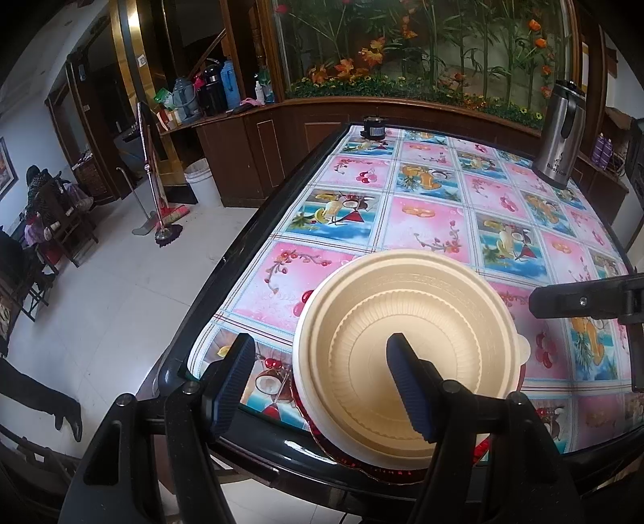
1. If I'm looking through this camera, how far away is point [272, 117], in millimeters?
1282 mm.
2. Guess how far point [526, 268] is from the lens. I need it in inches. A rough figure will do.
10 in.
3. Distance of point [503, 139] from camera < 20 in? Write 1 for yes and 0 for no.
0
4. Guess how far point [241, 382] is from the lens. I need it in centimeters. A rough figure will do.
9 cm.
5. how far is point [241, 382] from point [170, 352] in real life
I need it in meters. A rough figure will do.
0.21 m.
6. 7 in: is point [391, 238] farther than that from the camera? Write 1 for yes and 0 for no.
1
